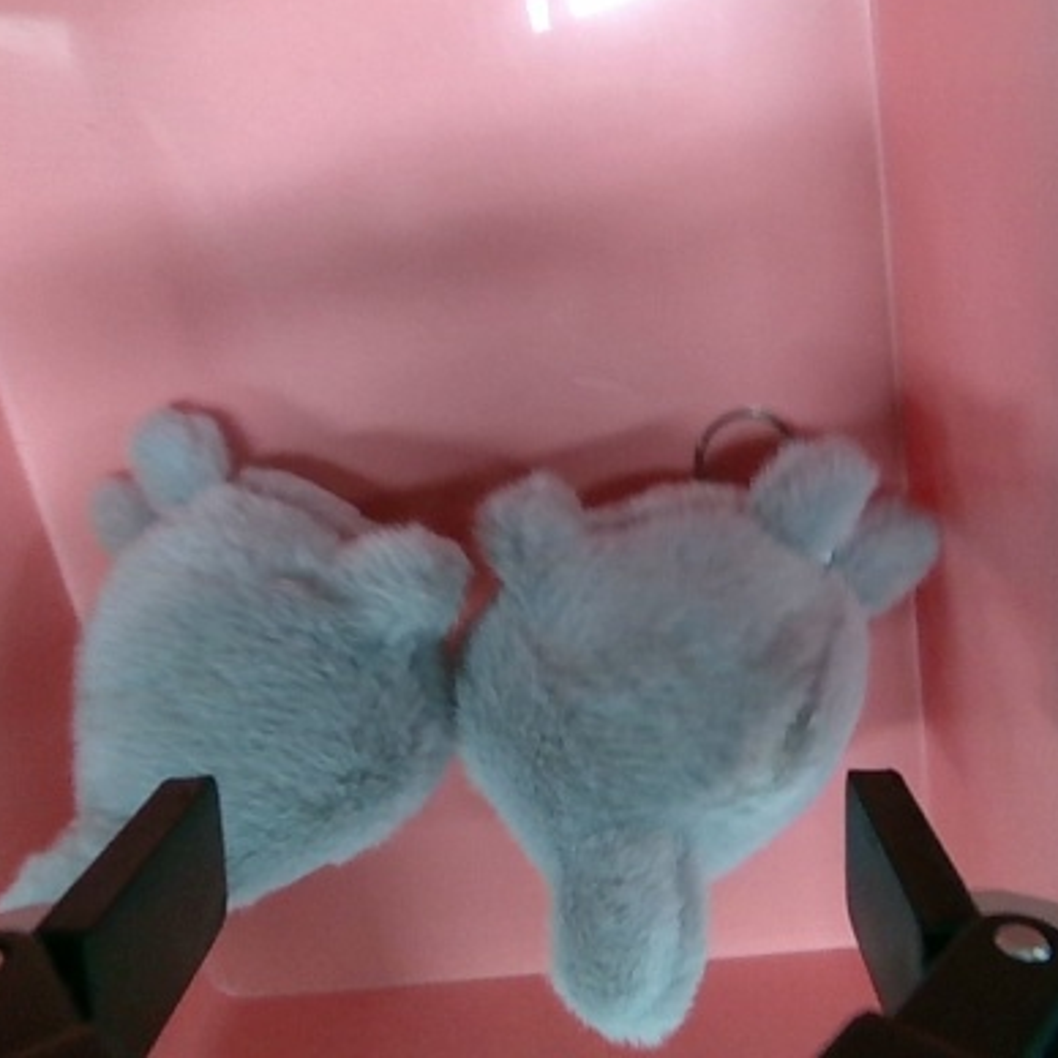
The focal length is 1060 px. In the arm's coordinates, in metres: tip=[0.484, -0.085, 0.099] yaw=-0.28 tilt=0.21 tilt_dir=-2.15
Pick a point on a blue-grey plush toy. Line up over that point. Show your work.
Blue-grey plush toy: pixel (666, 661)
Where the gripper would land: (563, 623)
Offset right in the image ~ 0.021 m
Offset up in the image ~ -0.003 m
Image right, in the arm's axes = (cos(yaw), sin(yaw)) = (cos(-0.28), sin(-0.28)) = (0.961, -0.276)
Image up, in the arm's axes = (-sin(yaw), cos(yaw)) = (0.276, 0.961)
Move = offset right * image right + offset up * image up = 0.021 * (0.961, -0.276) + (-0.003) * (0.276, 0.961) = (0.019, -0.009) m
Target = tip + move = (0.484, -0.085) + (0.019, -0.009) = (0.503, -0.094) m
Length of the move = sqrt(0.019**2 + (-0.009)**2) = 0.021 m
Lined up already (within 0.02 m)? 0.021 >= 0.02, so no
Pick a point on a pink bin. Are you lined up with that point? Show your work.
Pink bin: pixel (467, 118)
Where the gripper would land: (563, 623)
Offset right in the image ~ -0.024 m
Offset up in the image ~ 0.096 m
Image right, in the arm's axes = (cos(yaw), sin(yaw)) = (cos(-0.28), sin(-0.28)) = (0.961, -0.276)
Image up, in the arm's axes = (-sin(yaw), cos(yaw)) = (0.276, 0.961)
Move = offset right * image right + offset up * image up = -0.024 * (0.961, -0.276) + 0.096 * (0.276, 0.961) = (0.003, 0.099) m
Target = tip + move = (0.484, -0.085) + (0.003, 0.099) = (0.487, 0.014) m
Length of the move = sqrt(0.003**2 + 0.099**2) = 0.099 m
Lined up (within 0.02 m)? 0.099 >= 0.02, so no
